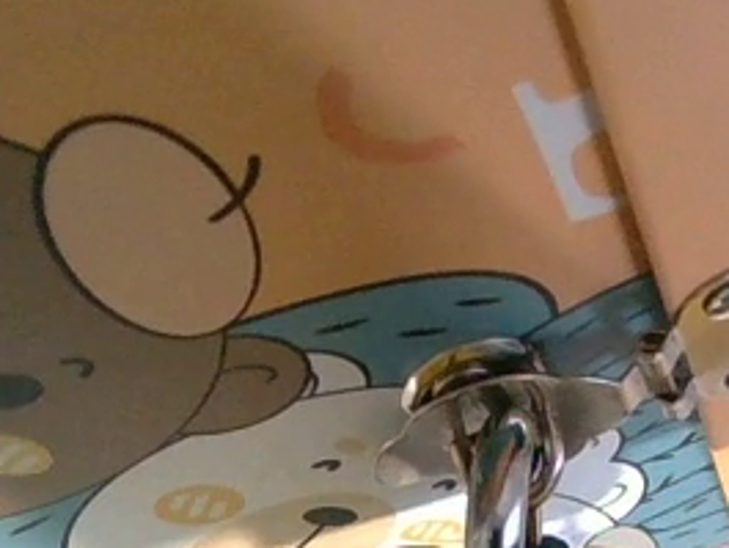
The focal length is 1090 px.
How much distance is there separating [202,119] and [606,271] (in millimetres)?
33

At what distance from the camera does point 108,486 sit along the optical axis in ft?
0.38

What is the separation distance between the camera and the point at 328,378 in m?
0.10

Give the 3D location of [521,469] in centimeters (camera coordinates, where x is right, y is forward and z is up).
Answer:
(1.2, 8.2, -1.5)

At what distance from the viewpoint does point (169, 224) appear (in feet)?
0.26

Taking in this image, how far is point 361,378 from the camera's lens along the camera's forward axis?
3.81 inches

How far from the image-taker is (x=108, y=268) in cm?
8.3

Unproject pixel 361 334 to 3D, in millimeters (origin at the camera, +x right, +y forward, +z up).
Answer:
(0, 91, -5)

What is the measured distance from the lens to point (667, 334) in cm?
8.9

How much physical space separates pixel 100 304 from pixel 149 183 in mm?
15

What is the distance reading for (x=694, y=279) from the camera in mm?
80

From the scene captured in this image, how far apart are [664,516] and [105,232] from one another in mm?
79

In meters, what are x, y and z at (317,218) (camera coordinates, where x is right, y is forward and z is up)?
(-0.003, 0.078, 0.004)

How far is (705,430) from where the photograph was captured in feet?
0.34

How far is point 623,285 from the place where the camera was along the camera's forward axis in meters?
0.08
